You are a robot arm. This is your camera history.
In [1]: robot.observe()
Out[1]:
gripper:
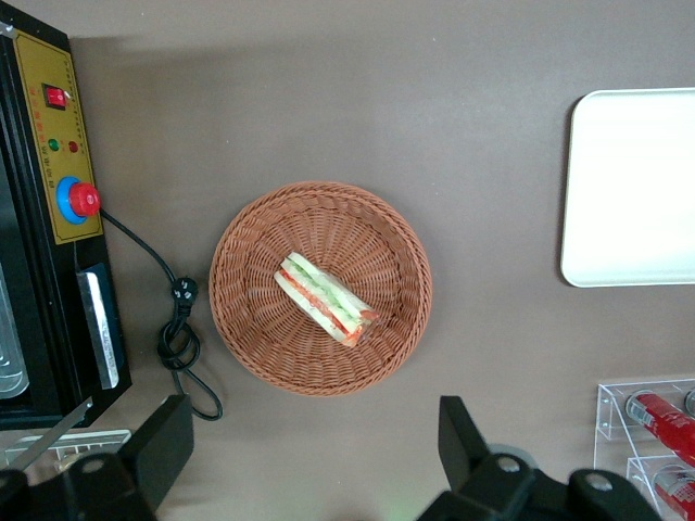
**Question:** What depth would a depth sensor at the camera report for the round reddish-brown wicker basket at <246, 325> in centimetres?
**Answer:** 59.3 centimeters

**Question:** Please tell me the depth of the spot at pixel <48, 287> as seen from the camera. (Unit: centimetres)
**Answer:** 46.0 centimeters

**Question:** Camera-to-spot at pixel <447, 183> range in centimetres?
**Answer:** 57.9 centimeters

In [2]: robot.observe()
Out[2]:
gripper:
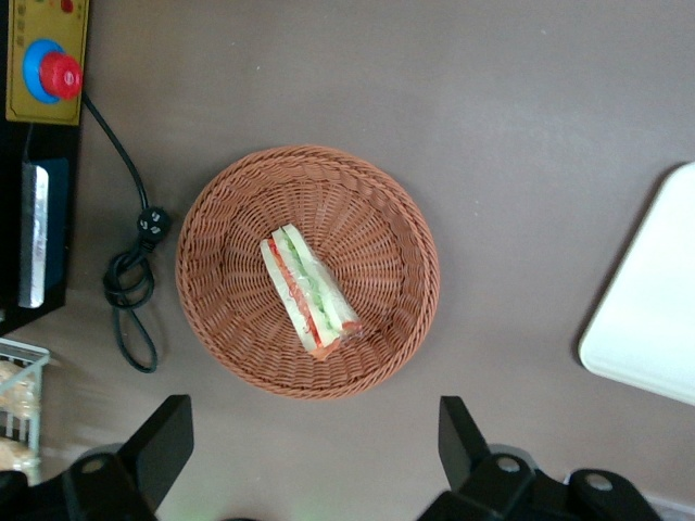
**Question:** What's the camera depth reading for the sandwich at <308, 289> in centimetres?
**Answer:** 42.8 centimeters

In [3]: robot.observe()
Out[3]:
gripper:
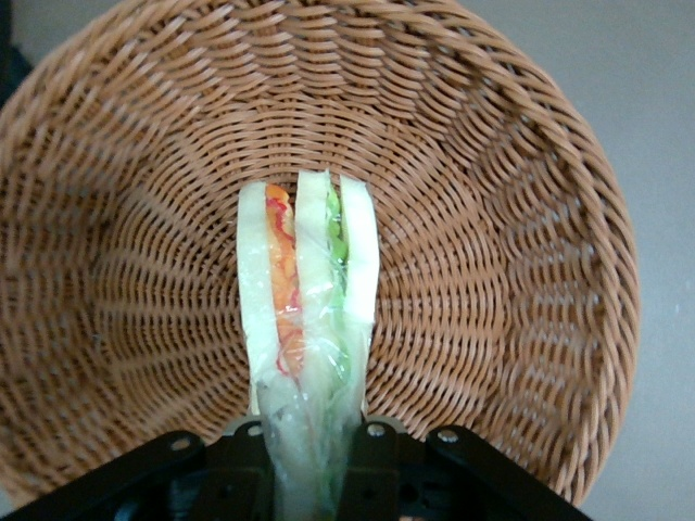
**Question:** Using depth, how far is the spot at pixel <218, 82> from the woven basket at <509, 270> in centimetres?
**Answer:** 16.8 centimeters

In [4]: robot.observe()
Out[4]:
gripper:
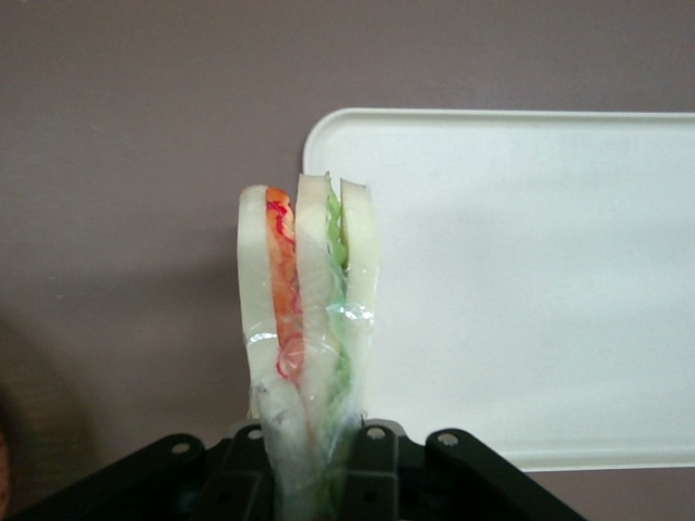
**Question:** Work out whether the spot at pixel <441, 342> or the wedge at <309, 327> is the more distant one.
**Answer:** the spot at pixel <441, 342>

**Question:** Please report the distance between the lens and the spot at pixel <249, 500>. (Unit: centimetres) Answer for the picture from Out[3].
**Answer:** 8.7 centimeters

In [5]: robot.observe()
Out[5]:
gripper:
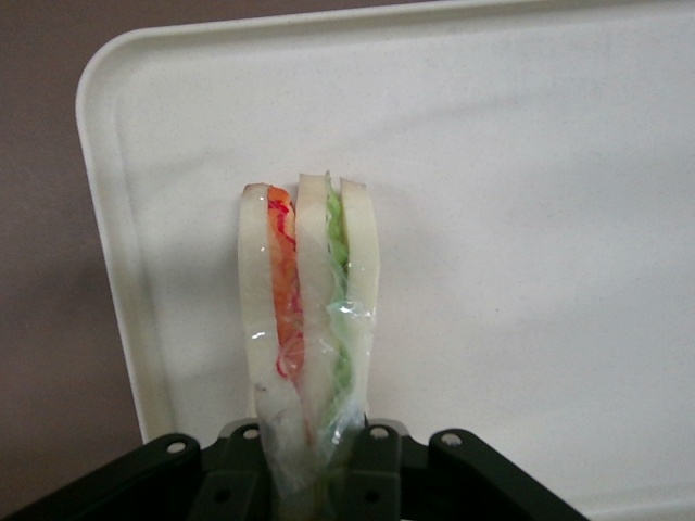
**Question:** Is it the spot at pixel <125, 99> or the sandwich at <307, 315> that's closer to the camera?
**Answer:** the sandwich at <307, 315>

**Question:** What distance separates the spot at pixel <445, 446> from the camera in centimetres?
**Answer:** 10.9 centimeters

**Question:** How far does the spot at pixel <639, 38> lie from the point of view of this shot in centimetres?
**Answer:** 19.1 centimeters

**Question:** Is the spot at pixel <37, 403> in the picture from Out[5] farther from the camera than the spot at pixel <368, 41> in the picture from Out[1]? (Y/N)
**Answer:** N

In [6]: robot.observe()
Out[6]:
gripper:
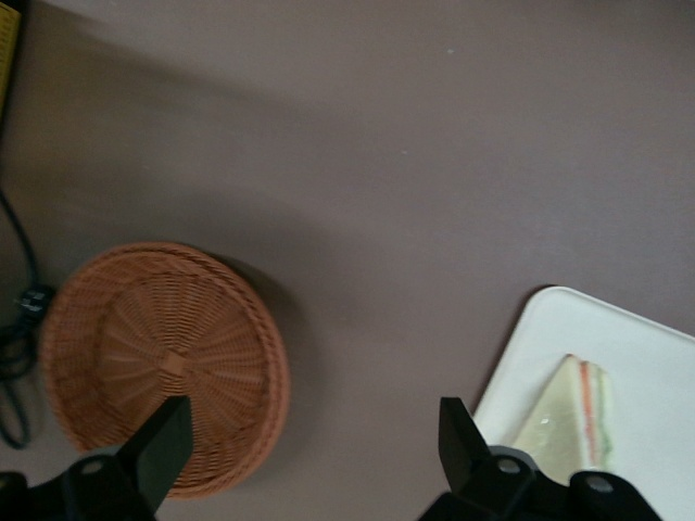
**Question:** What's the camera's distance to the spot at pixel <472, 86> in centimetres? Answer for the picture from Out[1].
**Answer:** 55.3 centimeters

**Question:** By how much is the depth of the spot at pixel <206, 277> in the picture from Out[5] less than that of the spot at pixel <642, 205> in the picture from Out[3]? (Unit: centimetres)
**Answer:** 3.0 centimeters

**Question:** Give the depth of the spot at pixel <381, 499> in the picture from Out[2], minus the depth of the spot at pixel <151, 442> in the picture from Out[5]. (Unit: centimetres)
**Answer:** 49.7 centimeters

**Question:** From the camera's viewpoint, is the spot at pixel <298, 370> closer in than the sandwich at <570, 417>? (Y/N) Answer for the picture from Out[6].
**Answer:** N

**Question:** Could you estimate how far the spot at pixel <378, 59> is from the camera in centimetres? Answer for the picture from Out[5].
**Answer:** 18.6 centimeters

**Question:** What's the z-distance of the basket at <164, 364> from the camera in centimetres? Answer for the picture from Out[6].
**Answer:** 50.2 centimeters

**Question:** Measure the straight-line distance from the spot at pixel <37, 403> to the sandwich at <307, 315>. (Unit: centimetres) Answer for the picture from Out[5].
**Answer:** 15.8 centimeters

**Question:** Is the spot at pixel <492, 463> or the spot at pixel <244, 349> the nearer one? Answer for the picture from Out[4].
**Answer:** the spot at pixel <492, 463>

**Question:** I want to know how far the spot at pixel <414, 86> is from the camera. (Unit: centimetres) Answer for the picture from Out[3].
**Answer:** 18.9 centimeters

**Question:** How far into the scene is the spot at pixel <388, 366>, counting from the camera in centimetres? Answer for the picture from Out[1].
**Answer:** 58.1 centimeters

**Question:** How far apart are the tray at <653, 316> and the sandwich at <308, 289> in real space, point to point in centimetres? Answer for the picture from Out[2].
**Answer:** 41.4 centimeters

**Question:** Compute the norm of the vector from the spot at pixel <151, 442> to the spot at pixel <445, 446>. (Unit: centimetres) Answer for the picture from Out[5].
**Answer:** 7.7 centimeters

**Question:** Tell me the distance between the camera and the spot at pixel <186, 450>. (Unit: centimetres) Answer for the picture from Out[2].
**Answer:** 14.2 centimeters

